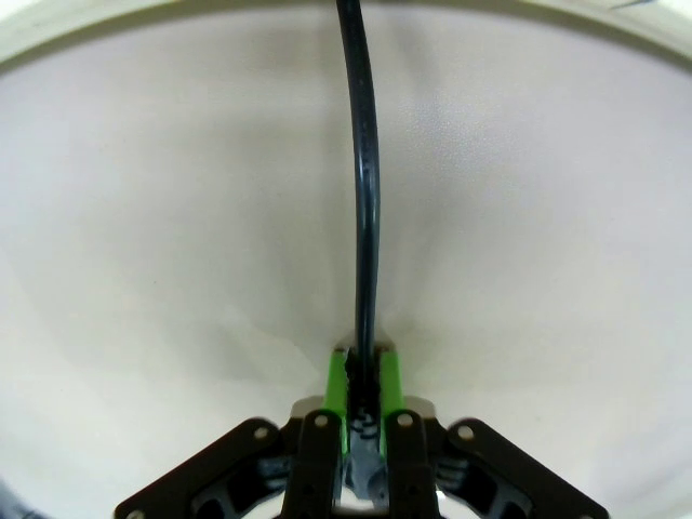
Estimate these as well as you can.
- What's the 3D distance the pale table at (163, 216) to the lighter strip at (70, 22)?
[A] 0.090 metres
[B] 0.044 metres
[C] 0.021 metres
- [A] 0.090 metres
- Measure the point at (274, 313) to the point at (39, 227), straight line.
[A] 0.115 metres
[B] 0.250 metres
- [A] 0.115 metres
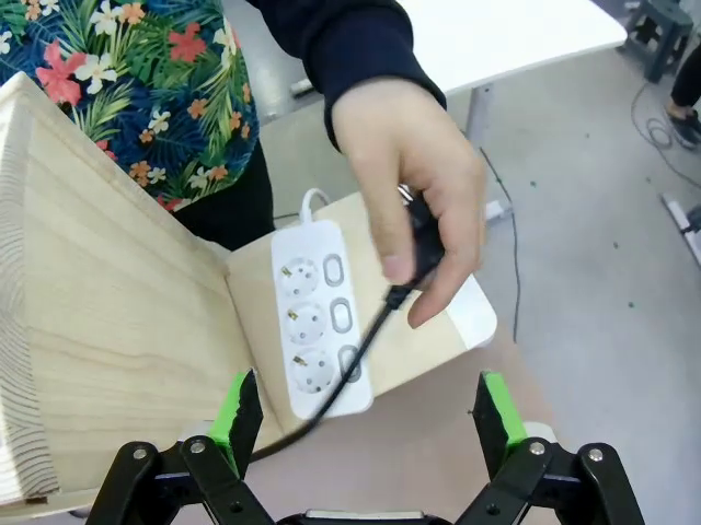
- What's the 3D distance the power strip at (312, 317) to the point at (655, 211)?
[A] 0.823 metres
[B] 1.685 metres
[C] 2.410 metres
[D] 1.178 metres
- [B] 1.685 metres
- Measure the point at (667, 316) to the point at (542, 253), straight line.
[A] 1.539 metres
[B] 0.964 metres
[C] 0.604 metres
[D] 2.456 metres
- [C] 0.604 metres
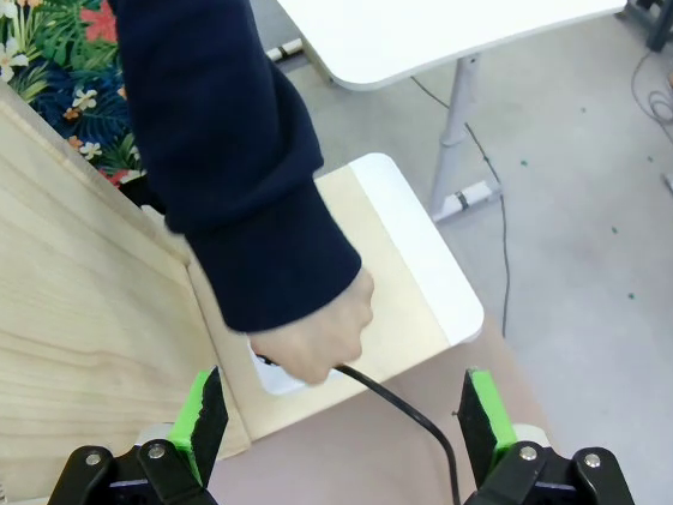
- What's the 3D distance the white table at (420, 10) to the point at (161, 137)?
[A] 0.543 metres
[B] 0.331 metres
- [A] 0.543 metres
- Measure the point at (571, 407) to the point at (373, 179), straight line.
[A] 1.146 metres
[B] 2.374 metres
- [A] 1.146 metres
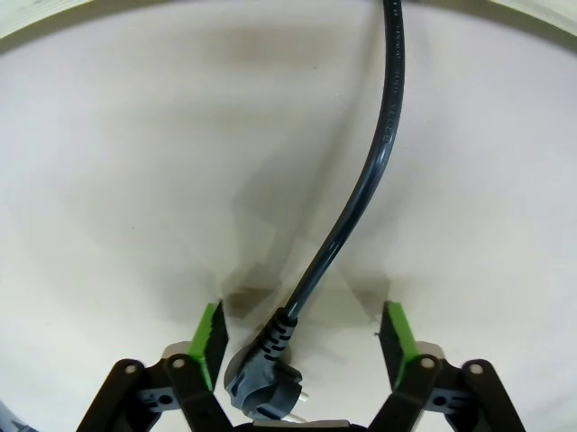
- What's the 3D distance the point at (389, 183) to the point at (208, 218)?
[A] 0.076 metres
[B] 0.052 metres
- [A] 0.076 metres
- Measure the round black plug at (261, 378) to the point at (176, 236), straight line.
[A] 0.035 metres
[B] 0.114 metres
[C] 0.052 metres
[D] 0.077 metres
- [D] 0.077 metres
